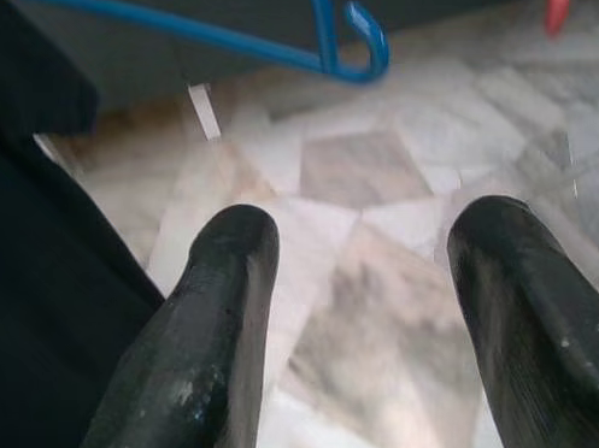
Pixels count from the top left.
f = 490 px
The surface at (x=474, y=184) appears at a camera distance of 99.2 cm.
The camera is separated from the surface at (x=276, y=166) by 114.4 cm.
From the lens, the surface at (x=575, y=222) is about 88.4 cm away.
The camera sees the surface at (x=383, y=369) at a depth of 77.9 cm.
